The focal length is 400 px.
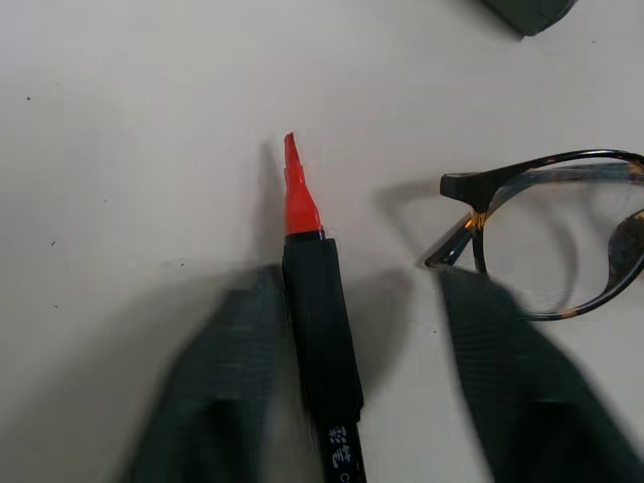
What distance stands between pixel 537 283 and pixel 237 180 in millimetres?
96

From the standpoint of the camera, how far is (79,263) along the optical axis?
0.10 m

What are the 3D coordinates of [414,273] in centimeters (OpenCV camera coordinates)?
(2.6, 0.9, 11.4)

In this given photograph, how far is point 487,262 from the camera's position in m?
0.12

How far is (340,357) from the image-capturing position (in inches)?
3.71

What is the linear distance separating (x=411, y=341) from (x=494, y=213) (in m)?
0.05

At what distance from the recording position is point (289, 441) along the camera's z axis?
3.87 inches

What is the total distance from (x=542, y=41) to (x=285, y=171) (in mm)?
115

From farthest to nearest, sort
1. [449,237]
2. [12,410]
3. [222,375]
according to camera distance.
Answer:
1. [449,237]
2. [12,410]
3. [222,375]

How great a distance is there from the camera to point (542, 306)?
0.12 meters

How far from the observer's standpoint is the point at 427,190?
121 mm

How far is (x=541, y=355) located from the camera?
7.1 cm

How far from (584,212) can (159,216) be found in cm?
13.3

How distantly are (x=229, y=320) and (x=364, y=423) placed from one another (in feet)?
0.15

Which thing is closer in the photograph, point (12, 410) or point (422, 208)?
point (12, 410)

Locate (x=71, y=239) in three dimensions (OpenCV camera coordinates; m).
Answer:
(-0.062, -0.001, 0.097)

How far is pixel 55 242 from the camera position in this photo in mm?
97

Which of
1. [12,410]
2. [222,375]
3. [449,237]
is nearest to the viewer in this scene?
[222,375]

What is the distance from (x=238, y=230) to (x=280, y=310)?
0.078 ft

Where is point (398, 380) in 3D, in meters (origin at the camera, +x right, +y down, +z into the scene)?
(0.020, 0.037, 0.105)

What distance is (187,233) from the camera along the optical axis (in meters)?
0.10

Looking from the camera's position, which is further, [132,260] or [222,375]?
[132,260]
